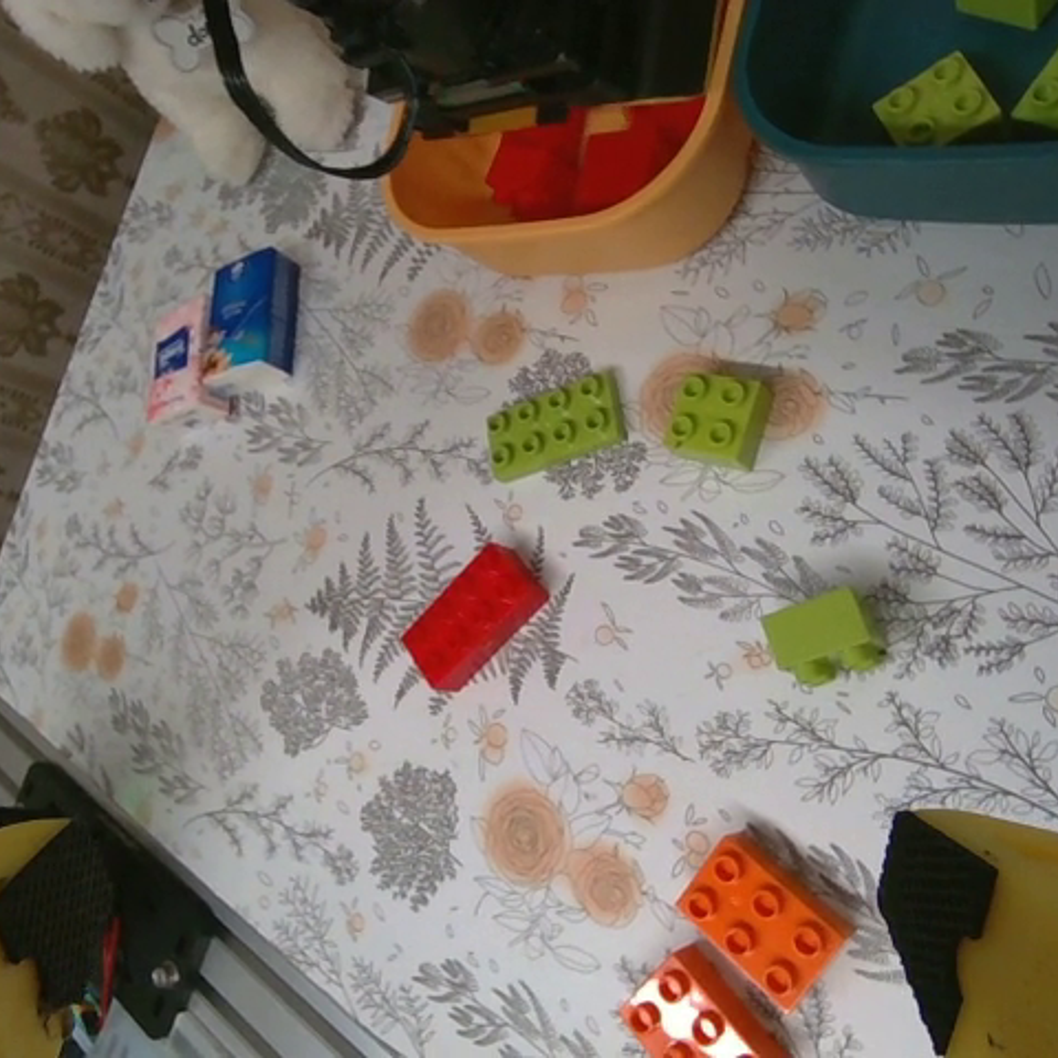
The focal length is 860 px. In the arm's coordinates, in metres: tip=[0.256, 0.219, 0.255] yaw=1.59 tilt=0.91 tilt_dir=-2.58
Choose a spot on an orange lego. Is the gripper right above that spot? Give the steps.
Orange lego: at (779, 935)
Spot straight below the gripper: (897, 809)
Offset right in the picture ~ -0.038 m
Offset up in the picture ~ -0.039 m
Picture right, in the arm's axes = (cos(yaw), sin(yaw)) = (cos(1.59), sin(1.59)) = (-0.019, 1.000)
Picture up, in the arm's axes = (-sin(yaw), cos(yaw)) = (-1.000, -0.019)
Move = offset right * picture right + offset up * picture up = -0.038 * (-0.019, 1.000) + (-0.039) * (-1.000, -0.019) = (0.040, -0.037) m
Target = tip + move = (0.256, 0.219) + (0.040, -0.037) = (0.296, 0.182) m
Distance to move = sqrt(0.040**2 + (-0.037)**2) = 0.054 m
Lined up (within 0.02 m)? 0.054 >= 0.02, so no
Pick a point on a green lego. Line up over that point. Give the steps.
Green lego: at (818, 638)
Spot straight below the gripper: (897, 809)
Offset right in the picture ~ -0.010 m
Offset up in the picture ~ 0.054 m
Picture right, in the arm's axes = (cos(yaw), sin(yaw)) = (cos(1.59), sin(1.59)) = (-0.019, 1.000)
Picture up, in the arm's axes = (-sin(yaw), cos(yaw)) = (-1.000, -0.019)
Move = offset right * picture right + offset up * picture up = -0.010 * (-0.019, 1.000) + 0.054 * (-1.000, -0.019) = (-0.054, -0.011) m
Target = tip + move = (0.256, 0.219) + (-0.054, -0.011) = (0.202, 0.208) m
Distance to move = sqrt((-0.054)**2 + (-0.011)**2) = 0.055 m
Already lined up (within 0.02 m)? 0.055 >= 0.02, so no
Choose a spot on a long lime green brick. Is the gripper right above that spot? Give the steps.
Long lime green brick: at (574, 419)
Spot straight below the gripper: (897, 809)
Offset right in the picture ~ -0.104 m
Offset up in the picture ~ 0.163 m
Picture right, in the arm's axes = (cos(yaw), sin(yaw)) = (cos(1.59), sin(1.59)) = (-0.019, 1.000)
Picture up, in the arm's axes = (-sin(yaw), cos(yaw)) = (-1.000, -0.019)
Move = offset right * picture right + offset up * picture up = -0.104 * (-0.019, 1.000) + 0.163 * (-1.000, -0.019) = (-0.161, -0.107) m
Target = tip + move = (0.256, 0.219) + (-0.161, -0.107) = (0.095, 0.112) m
Distance to move = sqrt((-0.161)**2 + (-0.107)**2) = 0.193 m
Lined up (within 0.02 m)? 0.193 >= 0.02, so no
